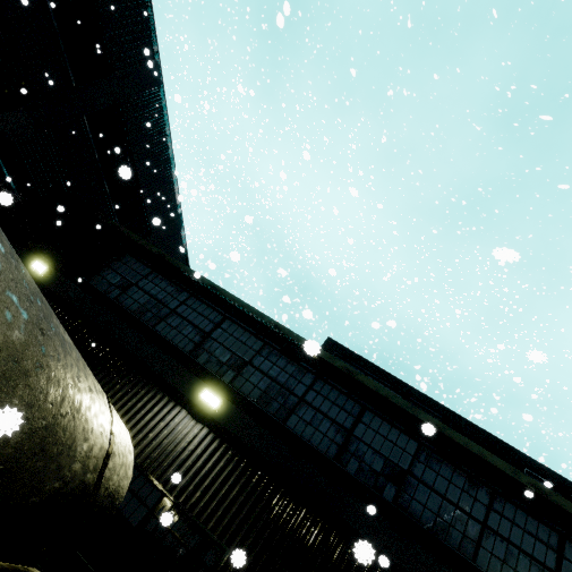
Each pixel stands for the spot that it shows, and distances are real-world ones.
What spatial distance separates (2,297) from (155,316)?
6874 millimetres

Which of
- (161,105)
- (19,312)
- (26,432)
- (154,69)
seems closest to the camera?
(19,312)

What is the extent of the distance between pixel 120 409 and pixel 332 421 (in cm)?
436

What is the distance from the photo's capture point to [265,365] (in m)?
8.26

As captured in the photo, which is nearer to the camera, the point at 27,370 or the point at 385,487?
the point at 27,370

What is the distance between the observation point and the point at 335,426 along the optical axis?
24.5 ft

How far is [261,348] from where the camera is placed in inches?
337

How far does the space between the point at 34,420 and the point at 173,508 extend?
15.0 feet

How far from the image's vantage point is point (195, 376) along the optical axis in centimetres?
771

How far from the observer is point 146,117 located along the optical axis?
16.7 metres

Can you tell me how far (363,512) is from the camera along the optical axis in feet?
20.7

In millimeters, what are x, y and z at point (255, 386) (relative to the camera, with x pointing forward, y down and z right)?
(7864, 2253, -706)

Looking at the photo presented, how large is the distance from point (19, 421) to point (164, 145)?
64.3ft

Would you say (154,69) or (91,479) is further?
(154,69)

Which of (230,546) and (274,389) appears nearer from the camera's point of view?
(230,546)

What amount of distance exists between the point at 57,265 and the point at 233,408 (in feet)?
20.9

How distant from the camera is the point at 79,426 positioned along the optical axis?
324cm

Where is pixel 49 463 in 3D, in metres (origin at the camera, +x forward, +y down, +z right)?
(2.91, 1.54, -2.05)

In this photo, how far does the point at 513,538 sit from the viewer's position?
21.2 ft

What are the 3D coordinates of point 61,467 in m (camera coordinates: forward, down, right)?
(3.08, 1.66, -2.05)

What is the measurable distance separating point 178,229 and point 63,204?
35.4 ft

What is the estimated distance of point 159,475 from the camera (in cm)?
630

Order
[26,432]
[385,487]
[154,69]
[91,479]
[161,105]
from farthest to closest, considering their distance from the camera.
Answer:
1. [161,105]
2. [154,69]
3. [385,487]
4. [91,479]
5. [26,432]
